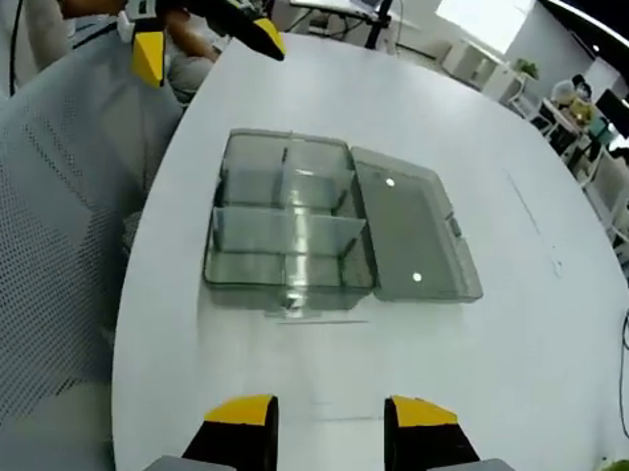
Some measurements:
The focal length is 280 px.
camera range to the box at pixel (289, 228) = 20.6 centimetres.
depth reading for point (183, 265) = 20.8 centimetres.
relative depth point (499, 237) wrt point (319, 154) = 4.8 centimetres.
sensor-to-point (457, 97) distance = 63.6 centimetres.
depth of point (502, 390) = 19.6 centimetres.
camera distance point (483, 360) minus point (154, 368) = 5.5 centimetres.
est. distance the box at pixel (289, 228) to point (457, 97) = 70.7 centimetres.
